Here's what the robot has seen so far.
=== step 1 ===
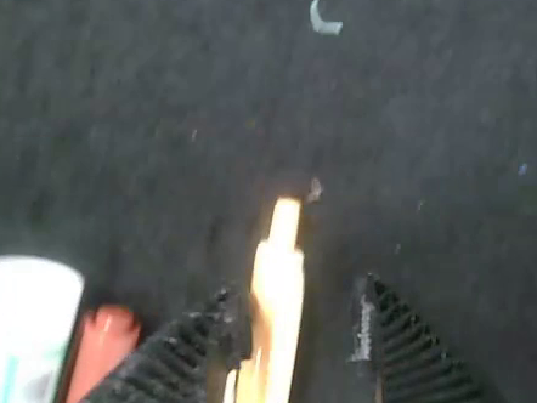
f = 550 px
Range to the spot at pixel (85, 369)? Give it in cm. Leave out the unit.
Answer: 12
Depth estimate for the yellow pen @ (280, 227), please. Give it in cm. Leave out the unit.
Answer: 12
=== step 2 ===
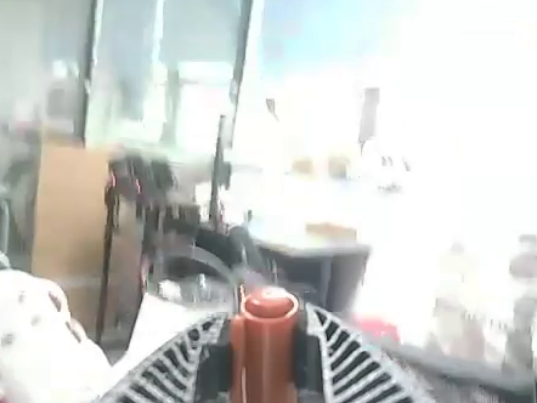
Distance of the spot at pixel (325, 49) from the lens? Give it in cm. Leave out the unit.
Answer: 272
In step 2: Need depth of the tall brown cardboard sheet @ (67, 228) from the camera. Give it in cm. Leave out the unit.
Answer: 237
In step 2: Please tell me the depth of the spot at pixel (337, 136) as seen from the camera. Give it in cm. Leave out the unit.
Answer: 261
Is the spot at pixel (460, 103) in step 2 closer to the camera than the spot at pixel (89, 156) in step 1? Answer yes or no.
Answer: no
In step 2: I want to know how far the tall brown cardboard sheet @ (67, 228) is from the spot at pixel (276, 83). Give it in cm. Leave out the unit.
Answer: 123
